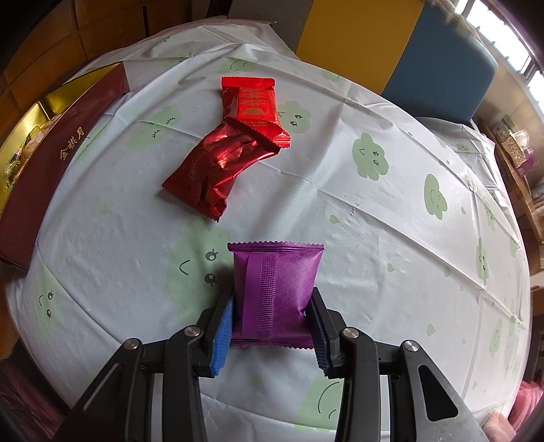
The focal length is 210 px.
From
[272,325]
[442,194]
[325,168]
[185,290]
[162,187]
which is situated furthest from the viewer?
[442,194]

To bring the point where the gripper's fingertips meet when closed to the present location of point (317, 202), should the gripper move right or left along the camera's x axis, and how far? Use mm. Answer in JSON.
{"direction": "right", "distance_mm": 34}

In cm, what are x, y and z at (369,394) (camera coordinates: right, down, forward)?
(3.0, 4.7, 4.4)

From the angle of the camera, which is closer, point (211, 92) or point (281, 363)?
point (281, 363)

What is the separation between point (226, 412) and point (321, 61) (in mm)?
942

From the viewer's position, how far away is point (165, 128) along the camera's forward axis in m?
0.159

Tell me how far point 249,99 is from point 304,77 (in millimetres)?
129

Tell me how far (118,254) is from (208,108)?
0.159 m

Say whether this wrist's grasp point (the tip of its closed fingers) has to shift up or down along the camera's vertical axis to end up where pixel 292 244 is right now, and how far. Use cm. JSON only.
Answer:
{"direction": "up", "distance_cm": 3.3}

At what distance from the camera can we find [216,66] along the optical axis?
0.208 metres

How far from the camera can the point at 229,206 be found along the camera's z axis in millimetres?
141

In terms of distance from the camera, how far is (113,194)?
0.129m

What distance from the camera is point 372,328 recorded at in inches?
4.89

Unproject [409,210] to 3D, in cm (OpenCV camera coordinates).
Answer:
(13.4, -2.6, 16.9)

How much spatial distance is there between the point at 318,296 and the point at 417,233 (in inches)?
5.13

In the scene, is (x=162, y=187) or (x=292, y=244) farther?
(x=162, y=187)

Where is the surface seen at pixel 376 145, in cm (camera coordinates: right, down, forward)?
(11.7, -10.2, 19.4)

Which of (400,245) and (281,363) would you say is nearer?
(281,363)

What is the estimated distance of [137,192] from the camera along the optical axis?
0.437ft

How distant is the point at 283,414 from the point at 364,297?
96 mm

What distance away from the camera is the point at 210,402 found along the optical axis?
92 mm

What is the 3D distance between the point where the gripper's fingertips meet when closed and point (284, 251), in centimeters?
3.7

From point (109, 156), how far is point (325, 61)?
2.673 ft

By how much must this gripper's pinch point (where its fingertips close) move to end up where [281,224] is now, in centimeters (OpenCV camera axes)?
(0.6, -4.5, 1.3)

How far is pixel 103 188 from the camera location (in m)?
0.130

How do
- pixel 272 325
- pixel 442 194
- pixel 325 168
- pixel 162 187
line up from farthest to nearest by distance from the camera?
pixel 442 194, pixel 325 168, pixel 162 187, pixel 272 325

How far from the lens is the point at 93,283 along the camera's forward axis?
4.09 inches
